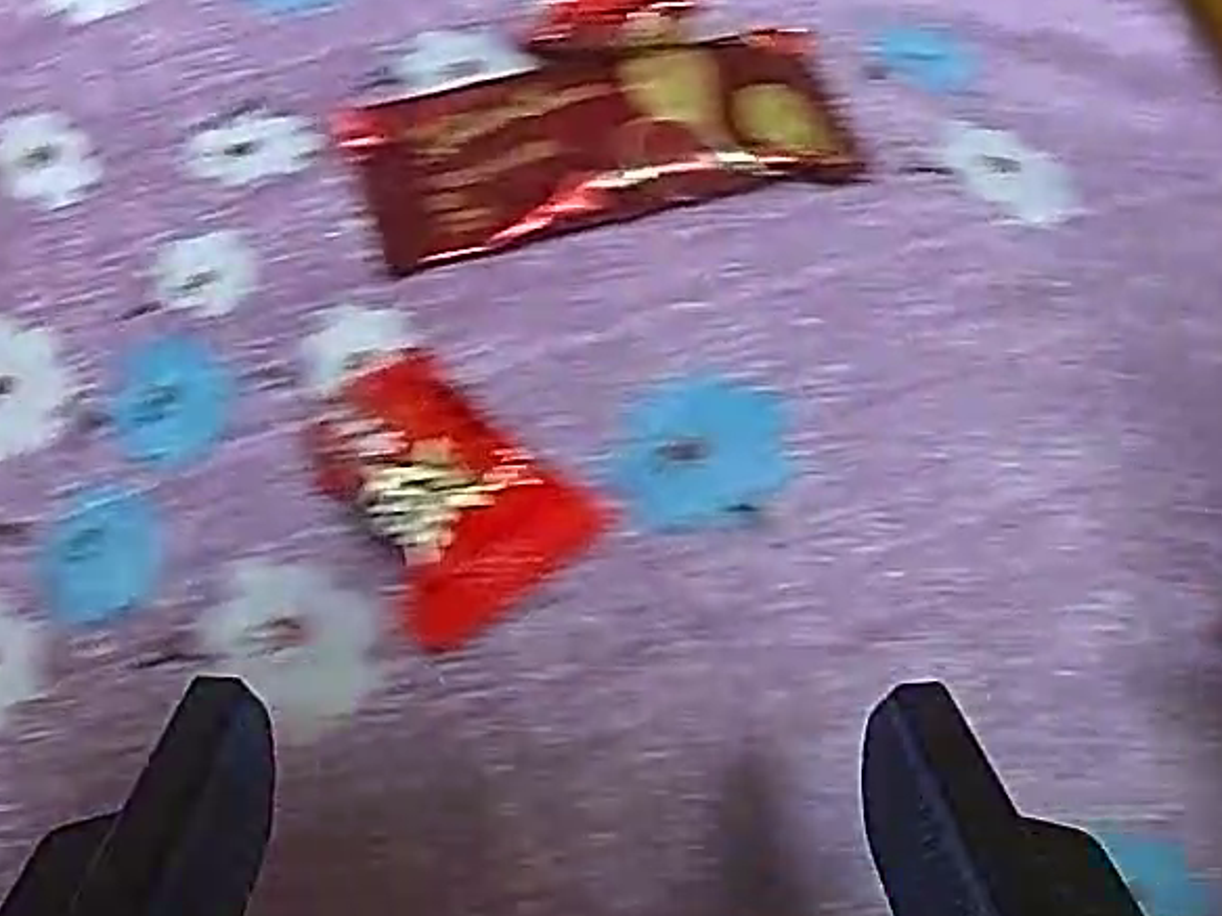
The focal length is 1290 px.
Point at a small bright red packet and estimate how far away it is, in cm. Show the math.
Location: (451, 487)
Opposite edges: (354, 374), (527, 598)
Apparent span = sqrt((527 - 354)^2 + (598 - 374)^2) = 283 px
Real span: about 4.0 cm
Depth = focal length * real span / apparent span = 1290 * 4.0 / 283 = 18.2 cm
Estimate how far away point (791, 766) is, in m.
0.16
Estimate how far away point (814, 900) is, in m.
0.15
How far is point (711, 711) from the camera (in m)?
0.16
